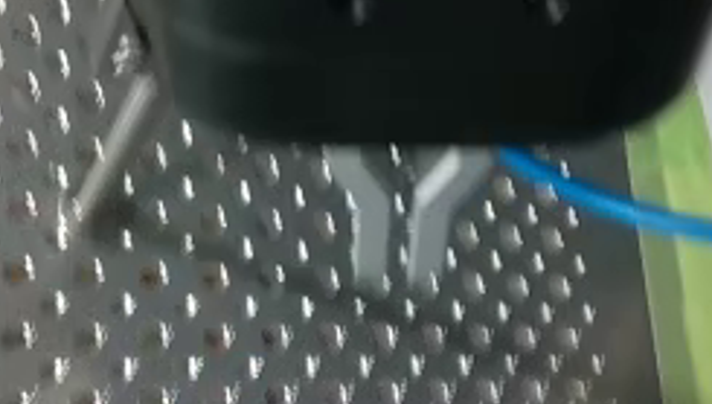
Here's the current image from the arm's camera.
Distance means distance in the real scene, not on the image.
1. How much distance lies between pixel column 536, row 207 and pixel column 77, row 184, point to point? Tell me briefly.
approx 17.8 centimetres
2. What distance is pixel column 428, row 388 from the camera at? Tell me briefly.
Pixel column 428, row 388 sits about 30.8 centimetres away.
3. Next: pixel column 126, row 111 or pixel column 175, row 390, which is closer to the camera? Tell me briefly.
It's pixel column 126, row 111.
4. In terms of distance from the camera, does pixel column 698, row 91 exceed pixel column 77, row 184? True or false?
True.
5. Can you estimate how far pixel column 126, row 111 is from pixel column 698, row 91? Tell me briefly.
Looks like 30.3 centimetres.
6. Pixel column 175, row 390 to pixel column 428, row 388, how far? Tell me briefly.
My estimate is 9.0 centimetres.
